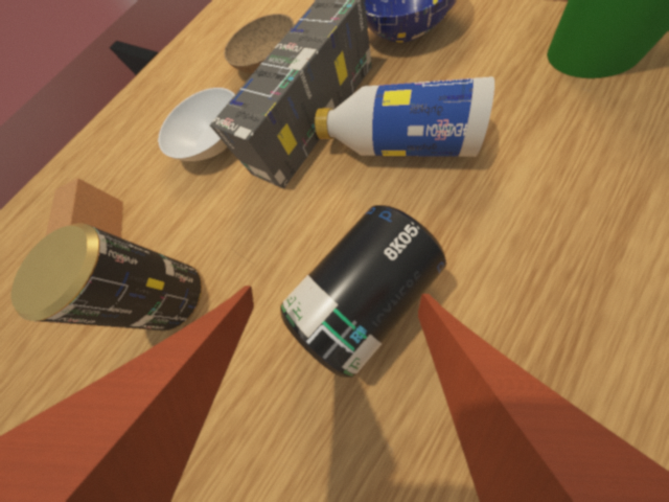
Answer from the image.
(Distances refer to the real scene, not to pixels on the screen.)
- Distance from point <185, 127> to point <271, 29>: 8.5 inches
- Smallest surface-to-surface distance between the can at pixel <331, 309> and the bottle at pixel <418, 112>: 3.0 inches
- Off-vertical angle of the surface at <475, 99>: 69°
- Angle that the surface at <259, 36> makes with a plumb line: 46°
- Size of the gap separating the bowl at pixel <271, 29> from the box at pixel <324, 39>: 2.6 inches
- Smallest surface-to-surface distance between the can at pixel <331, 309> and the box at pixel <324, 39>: 4.8 inches
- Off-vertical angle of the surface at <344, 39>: 0°
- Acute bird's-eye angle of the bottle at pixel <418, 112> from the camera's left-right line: 13°
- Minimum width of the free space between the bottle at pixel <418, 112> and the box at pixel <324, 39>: 0.4 inches
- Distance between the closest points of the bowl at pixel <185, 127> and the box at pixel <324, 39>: 1.4 inches
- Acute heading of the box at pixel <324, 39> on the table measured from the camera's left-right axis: 57°
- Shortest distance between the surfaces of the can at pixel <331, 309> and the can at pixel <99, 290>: 4.6 inches
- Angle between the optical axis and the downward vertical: 26°
